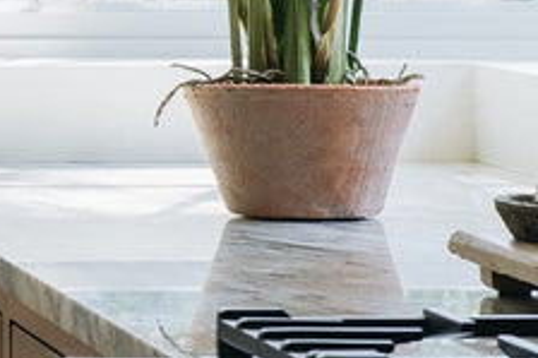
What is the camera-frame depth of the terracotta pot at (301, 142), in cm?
305.6
